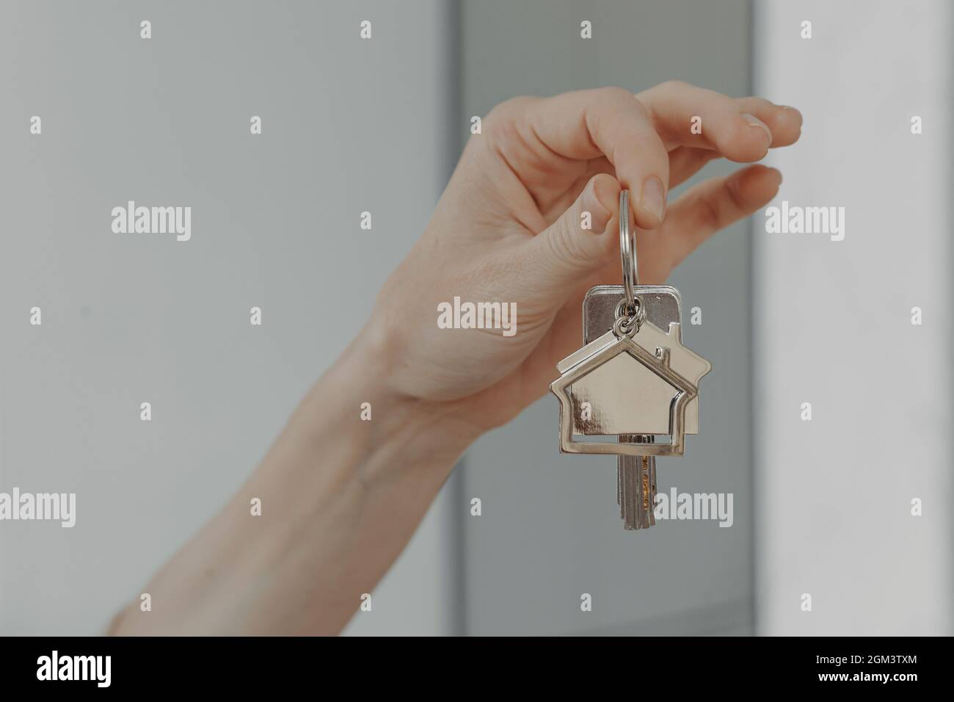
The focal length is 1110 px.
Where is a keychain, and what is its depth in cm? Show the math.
Pixel: (630, 382)
Opposite edges: (627, 190), (630, 528)
Size in the image = sqrt((630 - 627)^2 + (528 - 190)^2) = 338 px
True size: about 9.5 cm
Depth = focal length * true size / size in the image = 1110 * 9.5 / 338 = 31.2 cm
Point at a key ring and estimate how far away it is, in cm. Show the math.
Pixel: (630, 276)
Opposite edges: (626, 190), (630, 335)
Size in the image = sqrt((630 - 626)^2 + (335 - 190)^2) = 145 px
True size: about 4.1 cm
Depth = focal length * true size / size in the image = 1110 * 4.1 / 145 = 31.4 cm
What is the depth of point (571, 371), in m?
0.314
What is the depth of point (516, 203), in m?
0.398
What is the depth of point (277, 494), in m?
0.428
